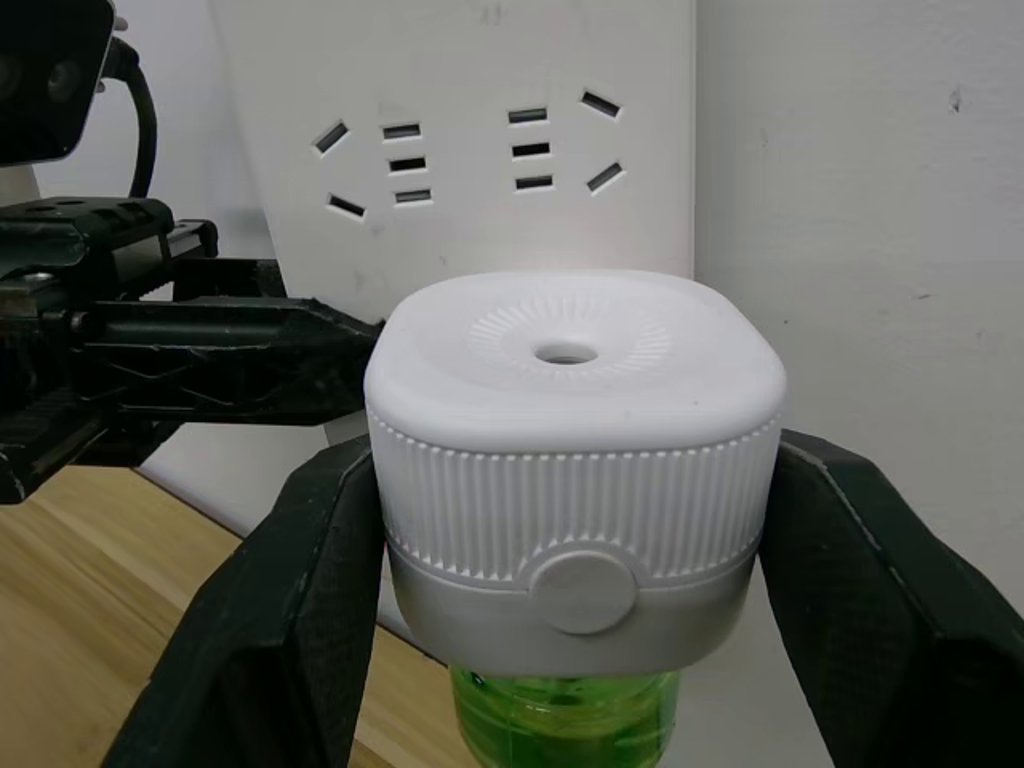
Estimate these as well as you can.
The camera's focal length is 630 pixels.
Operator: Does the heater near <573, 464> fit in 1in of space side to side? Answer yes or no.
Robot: No.
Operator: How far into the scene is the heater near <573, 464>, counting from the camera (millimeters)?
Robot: 69
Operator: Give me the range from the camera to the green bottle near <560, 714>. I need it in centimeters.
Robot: 9.4
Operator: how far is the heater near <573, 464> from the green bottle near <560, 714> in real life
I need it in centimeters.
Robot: 4.8
